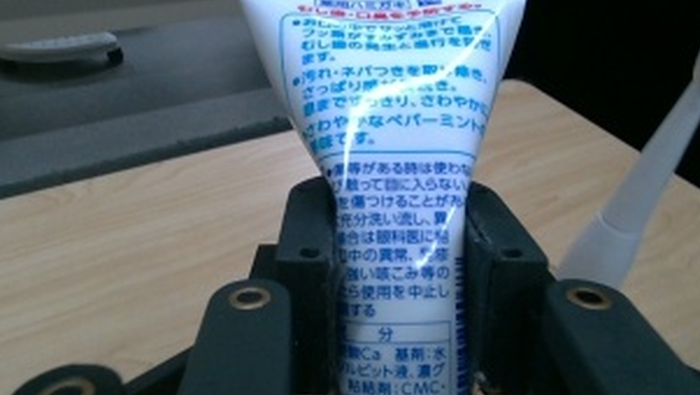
The z-distance from the camera to the tube at pixel column 389, row 131 is 9.0 centimetres.
From the viewpoint of this photo, the spot at pixel column 84, row 217 is 37.0 centimetres away.
Looking through the camera, the spot at pixel column 154, row 3 is about 123.1 centimetres away.
Relative to the camera, the spot at pixel column 252, row 119 sits at a depth of 151.5 centimetres.
